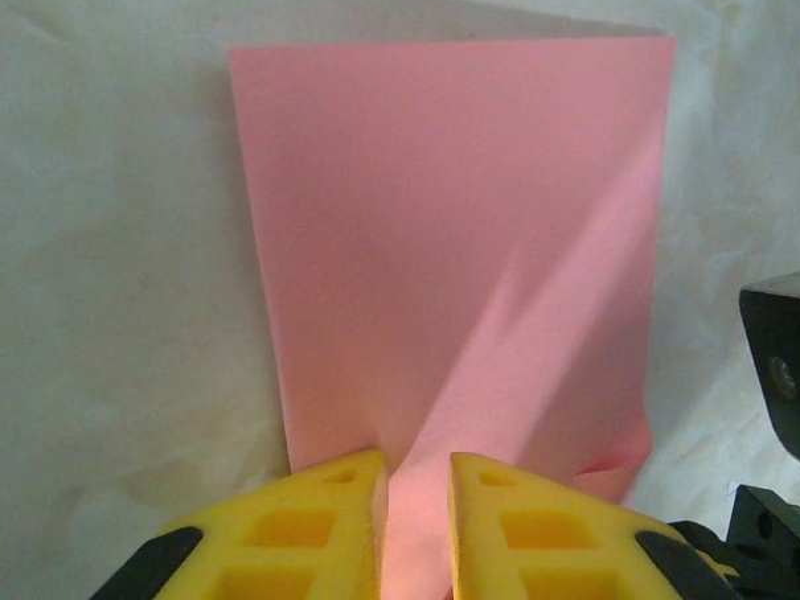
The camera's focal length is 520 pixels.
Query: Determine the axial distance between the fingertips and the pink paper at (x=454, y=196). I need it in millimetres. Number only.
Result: 16
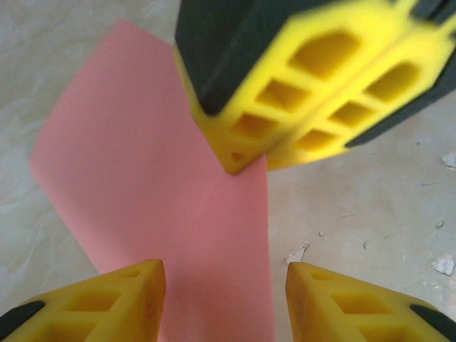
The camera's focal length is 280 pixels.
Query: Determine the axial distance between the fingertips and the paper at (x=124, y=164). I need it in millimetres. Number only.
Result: 57
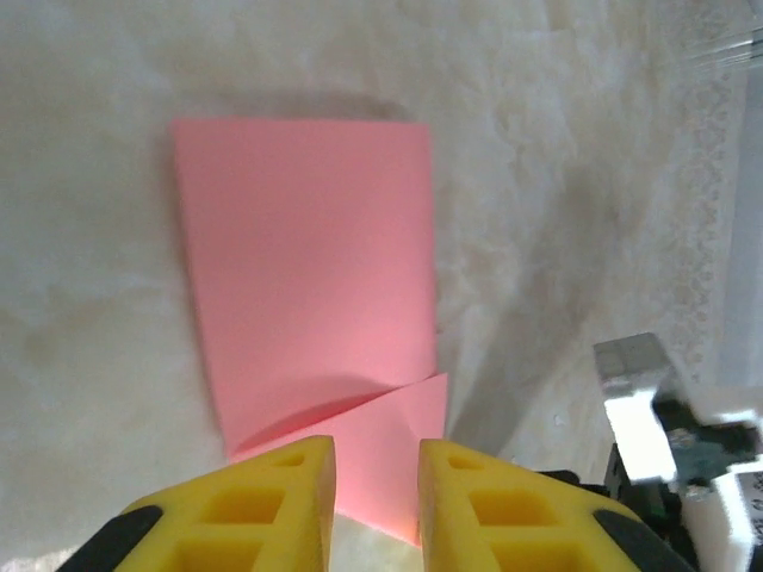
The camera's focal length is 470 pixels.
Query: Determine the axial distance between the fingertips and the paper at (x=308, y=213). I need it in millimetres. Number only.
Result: 84
